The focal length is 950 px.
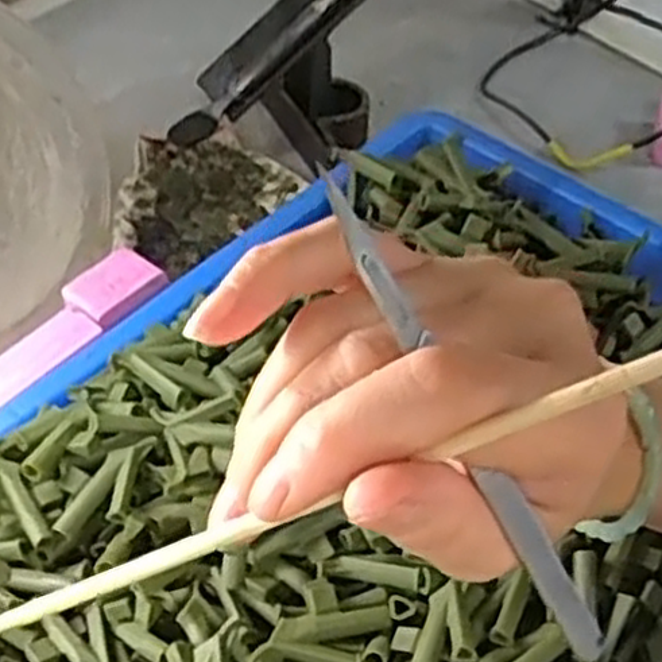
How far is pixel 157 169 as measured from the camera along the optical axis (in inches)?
30.63

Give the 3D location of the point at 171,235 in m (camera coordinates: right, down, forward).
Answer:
(-0.115, -0.065, 0.728)

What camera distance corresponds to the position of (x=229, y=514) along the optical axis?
208 millimetres

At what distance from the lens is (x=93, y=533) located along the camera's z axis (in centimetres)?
47.8

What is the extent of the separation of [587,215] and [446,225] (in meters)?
0.103

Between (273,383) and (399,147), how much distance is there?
19.16 inches

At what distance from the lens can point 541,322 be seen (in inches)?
8.53

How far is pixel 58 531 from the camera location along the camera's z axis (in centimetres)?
44.8

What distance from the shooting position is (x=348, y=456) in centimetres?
18.5

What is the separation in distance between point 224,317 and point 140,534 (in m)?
0.275

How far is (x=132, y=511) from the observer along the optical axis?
45.8 centimetres

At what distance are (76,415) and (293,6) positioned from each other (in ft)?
1.441

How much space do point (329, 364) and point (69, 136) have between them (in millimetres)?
490

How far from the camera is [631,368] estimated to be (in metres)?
0.177

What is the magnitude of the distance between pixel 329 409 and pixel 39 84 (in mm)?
502

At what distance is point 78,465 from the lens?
476 mm

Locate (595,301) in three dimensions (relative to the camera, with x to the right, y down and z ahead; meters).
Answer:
(0.154, -0.015, 0.556)

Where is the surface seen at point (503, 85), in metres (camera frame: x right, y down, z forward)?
(0.142, -0.192, 0.816)
